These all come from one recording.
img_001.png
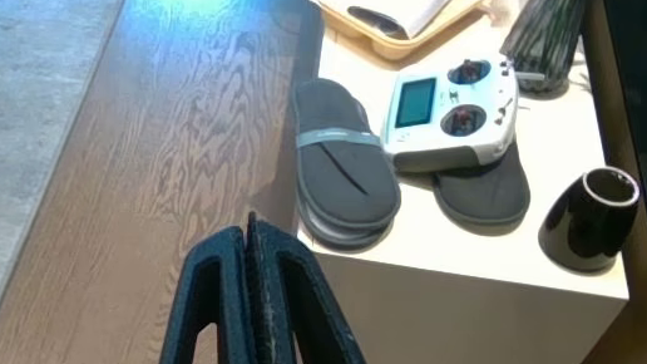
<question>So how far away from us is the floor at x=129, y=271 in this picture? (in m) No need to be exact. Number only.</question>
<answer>1.4</answer>
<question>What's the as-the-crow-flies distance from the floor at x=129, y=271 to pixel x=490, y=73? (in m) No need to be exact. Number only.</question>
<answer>0.7</answer>
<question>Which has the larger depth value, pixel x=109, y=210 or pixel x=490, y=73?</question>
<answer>pixel x=109, y=210</answer>
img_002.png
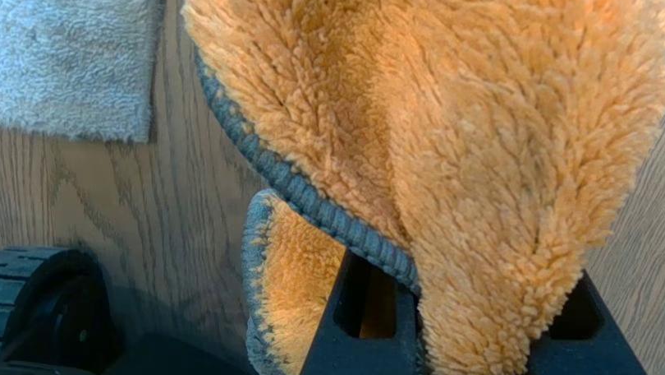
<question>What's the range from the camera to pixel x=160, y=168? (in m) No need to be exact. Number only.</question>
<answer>0.5</answer>
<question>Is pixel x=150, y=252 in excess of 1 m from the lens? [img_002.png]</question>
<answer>no</answer>
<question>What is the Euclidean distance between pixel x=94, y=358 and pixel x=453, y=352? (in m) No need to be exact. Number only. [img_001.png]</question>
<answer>0.6</answer>
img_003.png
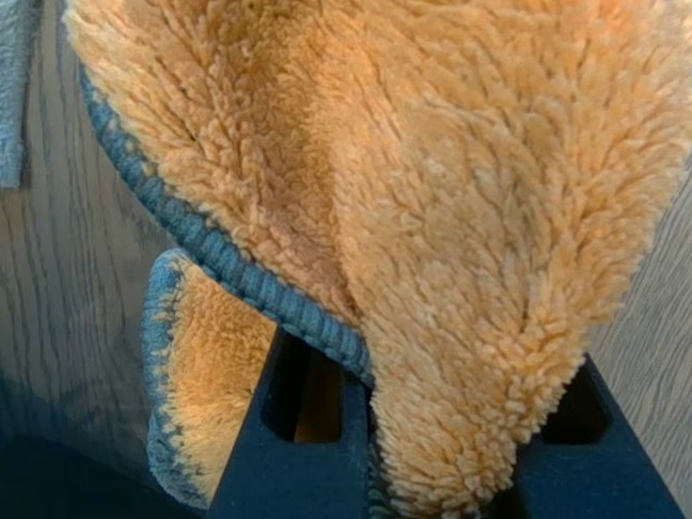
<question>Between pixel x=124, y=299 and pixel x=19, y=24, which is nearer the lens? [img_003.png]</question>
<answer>pixel x=19, y=24</answer>
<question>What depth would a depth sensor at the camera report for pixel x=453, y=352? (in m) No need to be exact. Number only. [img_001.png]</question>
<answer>1.1</answer>
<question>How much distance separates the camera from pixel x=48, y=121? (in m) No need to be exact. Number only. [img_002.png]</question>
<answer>0.4</answer>
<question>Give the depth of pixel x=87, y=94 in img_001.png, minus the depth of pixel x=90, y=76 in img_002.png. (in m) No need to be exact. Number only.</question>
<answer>1.3</answer>
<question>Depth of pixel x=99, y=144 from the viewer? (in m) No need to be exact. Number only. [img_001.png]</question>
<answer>1.6</answer>
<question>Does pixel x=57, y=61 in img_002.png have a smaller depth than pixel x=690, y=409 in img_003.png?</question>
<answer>yes</answer>
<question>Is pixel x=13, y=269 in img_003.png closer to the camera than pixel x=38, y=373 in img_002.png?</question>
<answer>no</answer>
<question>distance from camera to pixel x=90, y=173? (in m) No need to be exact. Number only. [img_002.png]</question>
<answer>0.5</answer>
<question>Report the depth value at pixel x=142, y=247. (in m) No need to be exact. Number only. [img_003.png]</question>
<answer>0.5</answer>
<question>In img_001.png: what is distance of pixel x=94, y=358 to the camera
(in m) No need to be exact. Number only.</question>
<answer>1.3</answer>
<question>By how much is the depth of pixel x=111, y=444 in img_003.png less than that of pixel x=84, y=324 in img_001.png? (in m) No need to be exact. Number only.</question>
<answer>0.8</answer>
